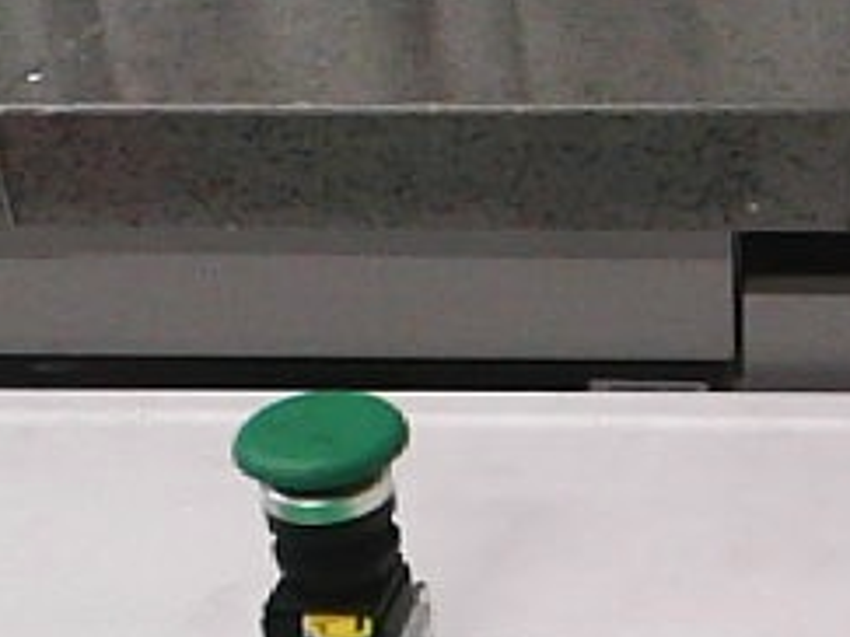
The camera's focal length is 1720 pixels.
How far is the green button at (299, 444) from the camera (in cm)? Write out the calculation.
Actual size ≈ 3.6 cm
Edges: (236, 444), (404, 444)
Size in pixels = 404 - 236 = 168 px
Distance = focal length * actual size / size in pixels = 1720 * 3.6 / 168 = 36.9 cm
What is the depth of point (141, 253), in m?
0.55
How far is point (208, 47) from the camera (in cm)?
57.1
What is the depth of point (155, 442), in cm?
54.0
